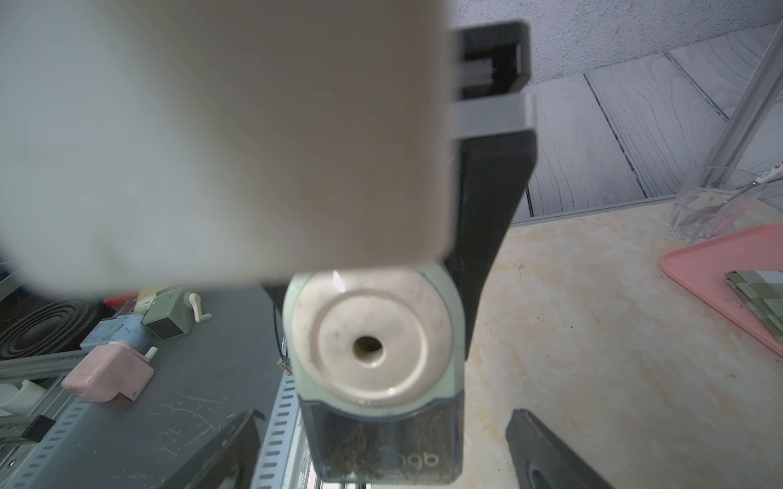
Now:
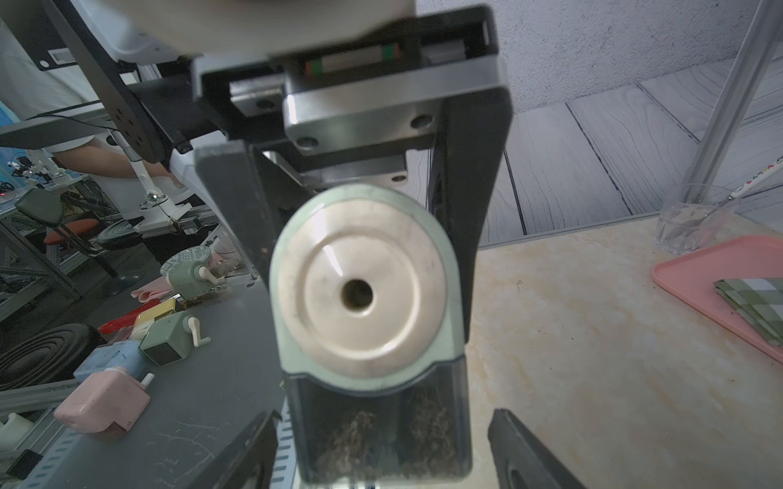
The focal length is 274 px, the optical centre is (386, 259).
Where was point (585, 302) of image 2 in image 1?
[588, 290]
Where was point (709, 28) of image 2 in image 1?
out of view
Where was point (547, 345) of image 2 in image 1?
[545, 332]
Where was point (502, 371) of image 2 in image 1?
[497, 356]
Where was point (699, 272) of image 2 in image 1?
[711, 262]
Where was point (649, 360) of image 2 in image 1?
[649, 352]
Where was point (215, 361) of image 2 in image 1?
[216, 337]
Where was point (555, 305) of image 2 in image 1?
[556, 292]
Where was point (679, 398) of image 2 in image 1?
[675, 391]
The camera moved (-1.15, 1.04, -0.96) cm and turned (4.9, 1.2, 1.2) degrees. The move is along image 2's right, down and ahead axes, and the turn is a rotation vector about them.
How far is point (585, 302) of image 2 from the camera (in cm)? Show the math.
In image 1: (588, 290)
Lens distortion: small
Corrected for the turn = (588, 290) rotated by (-4.9, -1.2, -1.2) degrees = (583, 309)
Parallax in y = 309 - 302 = 7 px, too small to triangulate
Depth by eye ~ 42.2 cm
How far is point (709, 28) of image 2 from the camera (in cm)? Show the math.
In image 1: out of view, so can't triangulate
Depth by eye ~ 44.7 cm
